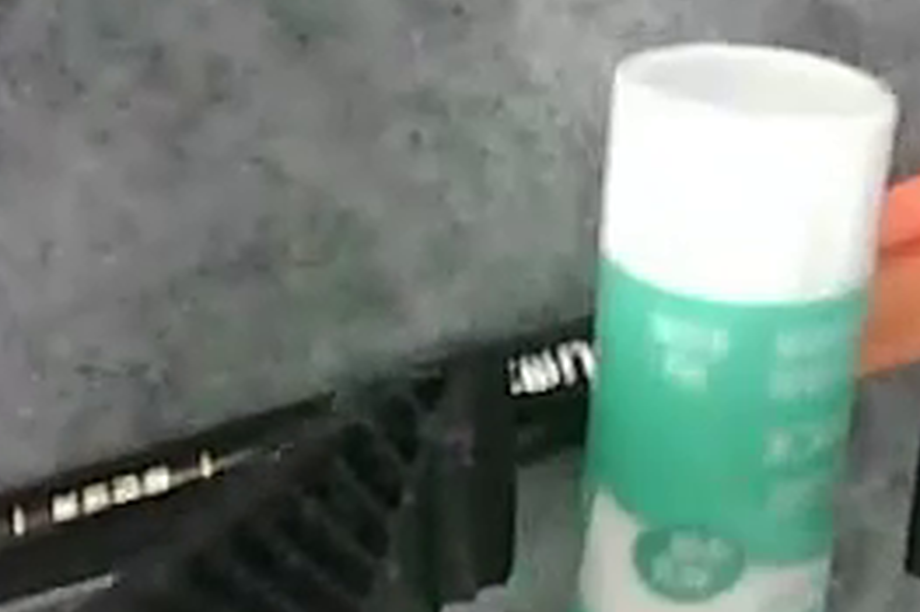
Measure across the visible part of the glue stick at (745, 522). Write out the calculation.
Actual size ≈ 2.0 cm
Opposite edges: (586, 504), (833, 533)
Size in the image = √((833 - 586)² + (533 - 504)²) = 249 px
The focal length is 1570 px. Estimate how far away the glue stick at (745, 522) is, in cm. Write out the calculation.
Depth = focal length · actual size / size in the image = 1570 · 2.0 / 249 = 12.6 cm
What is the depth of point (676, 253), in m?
0.117
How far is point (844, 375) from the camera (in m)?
0.123
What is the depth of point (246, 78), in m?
0.141
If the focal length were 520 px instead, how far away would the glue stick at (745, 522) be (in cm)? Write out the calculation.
Depth = focal length · actual size / size in the image = 520 · 2.0 / 249 = 4.2 cm
